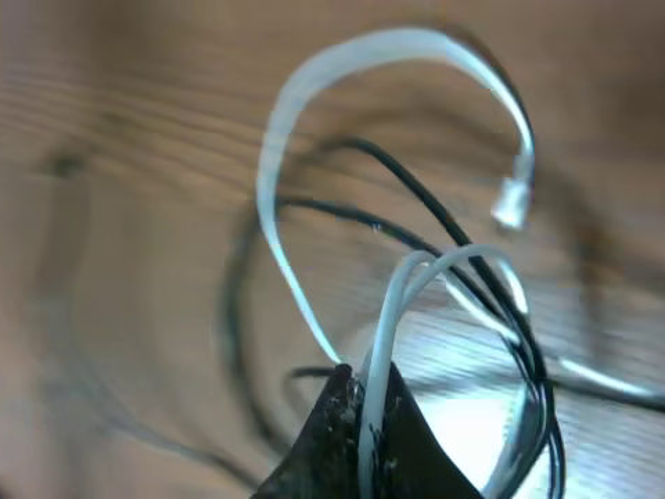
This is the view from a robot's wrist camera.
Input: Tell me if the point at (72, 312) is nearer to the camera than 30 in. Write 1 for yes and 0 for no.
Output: 1
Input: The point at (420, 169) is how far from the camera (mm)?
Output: It's roughly 204 mm from the lens.
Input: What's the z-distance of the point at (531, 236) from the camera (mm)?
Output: Roughly 179 mm from the viewpoint.
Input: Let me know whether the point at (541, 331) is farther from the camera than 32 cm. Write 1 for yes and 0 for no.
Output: 0
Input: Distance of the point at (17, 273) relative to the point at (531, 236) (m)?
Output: I get 0.482 m.
